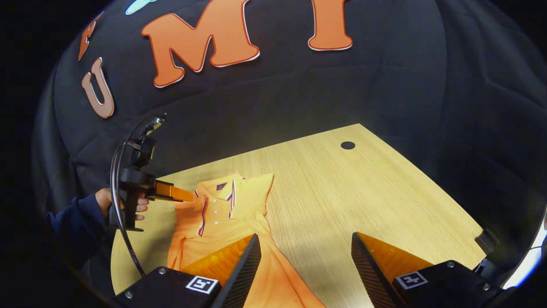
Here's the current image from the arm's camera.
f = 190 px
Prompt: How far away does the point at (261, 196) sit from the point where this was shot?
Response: 45.8 cm

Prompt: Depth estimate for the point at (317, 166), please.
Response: 53.3 cm

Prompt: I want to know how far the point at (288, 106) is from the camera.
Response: 60.7 cm

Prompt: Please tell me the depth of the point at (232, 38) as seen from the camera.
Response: 42.3 cm

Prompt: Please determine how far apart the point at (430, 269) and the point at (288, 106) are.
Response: 61.2 cm

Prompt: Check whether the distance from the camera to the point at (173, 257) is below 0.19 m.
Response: No

